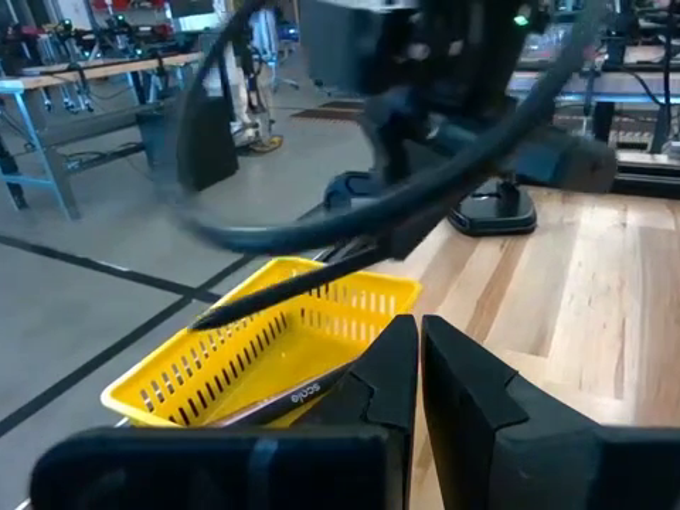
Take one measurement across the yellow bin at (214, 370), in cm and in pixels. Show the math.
Physical size: about 17.3 cm
Edge pixels: (116, 410), (416, 281)
Apparent size = sqrt((416 - 116)^2 + (410 - 281)^2) = 327 px
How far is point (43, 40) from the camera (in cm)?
318.9
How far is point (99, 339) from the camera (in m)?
1.76
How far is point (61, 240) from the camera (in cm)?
259.7
